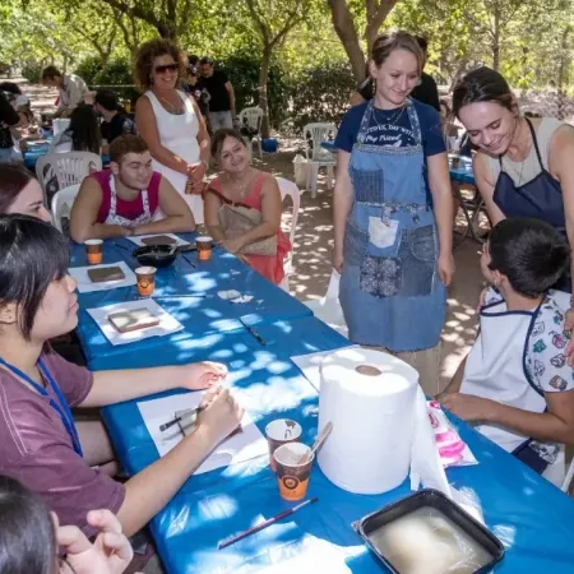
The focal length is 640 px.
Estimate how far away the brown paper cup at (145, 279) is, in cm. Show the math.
Edge pixels: (145, 265), (145, 297)
True size across the line of sight ≈ 12.7 cm
Apparent size = 297 − 265 = 32 px
Distance = focal length × true size / apparent size = 640 × 12.7 / 32 = 254.0 cm
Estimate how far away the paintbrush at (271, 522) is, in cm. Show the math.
Edge pixels: (216, 547), (317, 498)
True size across the line of sight ≈ 22.6 cm
Apparent size = √((317 − 216)² + (547 − 498)²) = 112 px
Distance = focal length × true size / apparent size = 640 × 22.6 / 112 = 129.1 cm
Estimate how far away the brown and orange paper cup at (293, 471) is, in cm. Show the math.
Edge pixels: (293, 442), (293, 501)
True size across the line of sight ≈ 12.6 cm
Apparent size = 501 − 442 = 59 px
Distance = focal length × true size / apparent size = 640 × 12.6 / 59 = 136.7 cm
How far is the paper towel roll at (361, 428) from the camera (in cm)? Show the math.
Edge pixels: (363, 347), (363, 494)
True size across the line of sight ≈ 30.4 cm
Apparent size = 494 − 347 = 147 px
Distance = focal length × true size / apparent size = 640 × 30.4 / 147 = 132.4 cm
